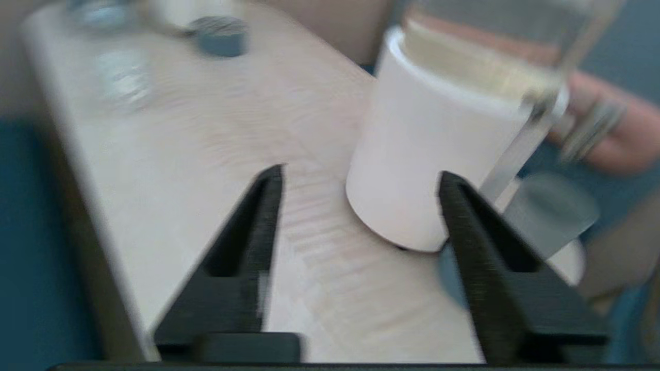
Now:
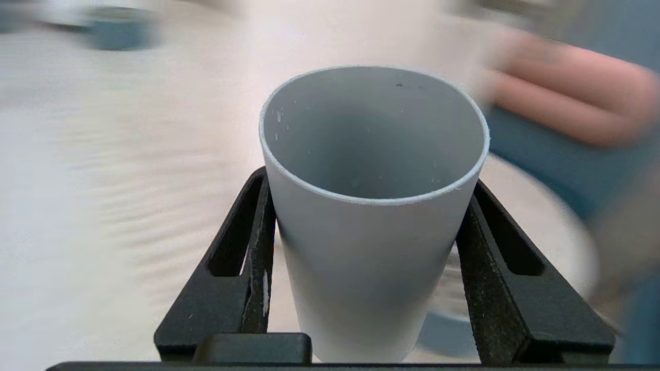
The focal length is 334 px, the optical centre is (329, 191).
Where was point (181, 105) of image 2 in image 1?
[281, 112]
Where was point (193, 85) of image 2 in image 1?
[285, 94]
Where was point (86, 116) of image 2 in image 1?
[215, 116]
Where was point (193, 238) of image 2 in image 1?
[315, 221]
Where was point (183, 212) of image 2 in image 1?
[304, 202]
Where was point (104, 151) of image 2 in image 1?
[237, 149]
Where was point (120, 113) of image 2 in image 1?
[238, 116]
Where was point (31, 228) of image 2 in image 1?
[212, 203]
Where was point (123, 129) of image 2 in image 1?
[245, 131]
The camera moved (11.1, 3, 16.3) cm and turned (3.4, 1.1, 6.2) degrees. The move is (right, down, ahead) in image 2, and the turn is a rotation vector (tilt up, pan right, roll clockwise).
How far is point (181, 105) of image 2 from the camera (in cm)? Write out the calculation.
In image 1: (281, 112)
Lens distortion: small
Corrected for the turn = (281, 112) rotated by (-3.4, -1.1, -6.2) degrees = (268, 138)
Shift in x = 268 - 181 = 87 px
Pixels from centre = 268 - 329 = -61 px
Depth = (focal length * move right - pixels from centre * move ahead) / shift = (334 * 11.1 - (-61) * 16.3) / 87 = (3707.4 - (-994.3)) / 87 = 4701.7 / 87 = 54.0 cm
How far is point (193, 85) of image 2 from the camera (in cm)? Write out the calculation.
In image 1: (285, 94)
Lens distortion: small
Corrected for the turn = (285, 94) rotated by (-3.4, -1.1, -6.2) degrees = (270, 120)
Shift in x = 270 - 193 = 77 px
Pixels from centre = 270 - 329 = -59 px
Depth = (focal length * move right - pixels from centre * move ahead) / shift = (334 * 11.1 - (-59) * 16.3) / 77 = (3707.4 - (-961.7)) / 77 = 4669.1 / 77 = 60.6 cm
